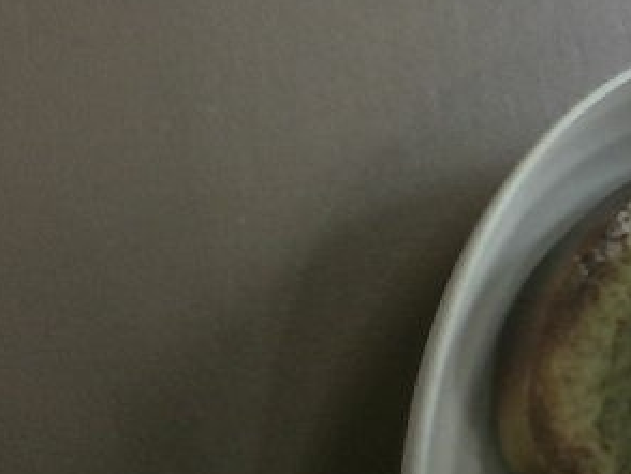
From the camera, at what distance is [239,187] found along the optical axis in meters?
0.18

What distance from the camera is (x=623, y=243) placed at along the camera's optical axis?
0.585ft

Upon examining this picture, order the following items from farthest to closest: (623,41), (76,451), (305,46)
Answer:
(623,41)
(305,46)
(76,451)

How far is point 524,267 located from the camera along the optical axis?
0.19 meters

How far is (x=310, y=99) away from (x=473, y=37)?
4.1cm

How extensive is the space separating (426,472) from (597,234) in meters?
0.05

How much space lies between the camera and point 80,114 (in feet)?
0.56

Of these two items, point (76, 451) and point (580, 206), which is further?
point (580, 206)

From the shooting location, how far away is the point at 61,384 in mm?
161

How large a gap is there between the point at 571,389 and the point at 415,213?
0.04 m

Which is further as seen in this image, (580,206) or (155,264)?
(580,206)

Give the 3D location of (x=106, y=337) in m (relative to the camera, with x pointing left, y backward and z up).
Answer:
(0.034, -0.165, -0.016)

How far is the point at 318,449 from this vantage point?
0.17m

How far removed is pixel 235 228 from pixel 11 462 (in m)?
0.05

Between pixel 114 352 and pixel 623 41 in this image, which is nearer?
pixel 114 352

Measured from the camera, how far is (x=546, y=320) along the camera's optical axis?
0.17 metres

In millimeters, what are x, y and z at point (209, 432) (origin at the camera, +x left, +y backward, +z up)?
(17, -168, -32)

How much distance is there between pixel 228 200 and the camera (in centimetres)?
17.8

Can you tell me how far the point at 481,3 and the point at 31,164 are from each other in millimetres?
100

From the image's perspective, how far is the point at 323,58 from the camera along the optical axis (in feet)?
0.63

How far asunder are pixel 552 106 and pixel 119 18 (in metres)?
0.09

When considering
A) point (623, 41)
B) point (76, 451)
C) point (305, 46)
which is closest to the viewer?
point (76, 451)

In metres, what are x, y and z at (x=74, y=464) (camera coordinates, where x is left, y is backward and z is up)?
(0.037, -0.159, -0.035)
